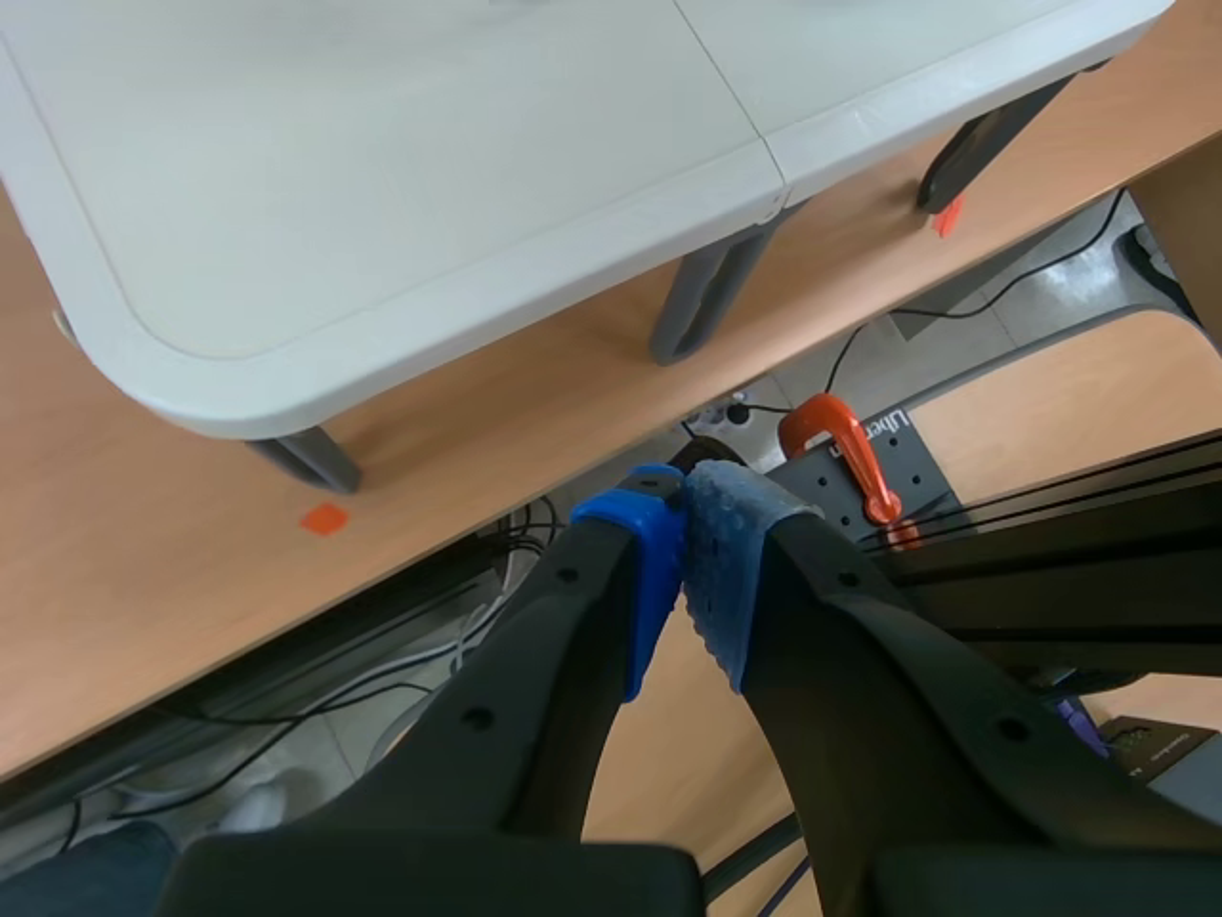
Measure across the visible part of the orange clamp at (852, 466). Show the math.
True span ≈ 10.4 cm
Edge pixels: (796, 410), (901, 515)
Span in the image = √((901 - 796)² + (515 - 410)²) = 148 px
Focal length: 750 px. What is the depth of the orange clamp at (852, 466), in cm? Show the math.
Depth = focal length · true span / span in the image = 750 · 10.4 / 148 = 52.7 cm
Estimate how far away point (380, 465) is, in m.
0.493
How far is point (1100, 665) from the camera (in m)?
0.276
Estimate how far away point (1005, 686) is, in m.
0.072
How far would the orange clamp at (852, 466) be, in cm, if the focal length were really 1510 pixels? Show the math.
Depth = focal length · true span / span in the image = 1510 · 10.4 / 148 = 106.1 cm
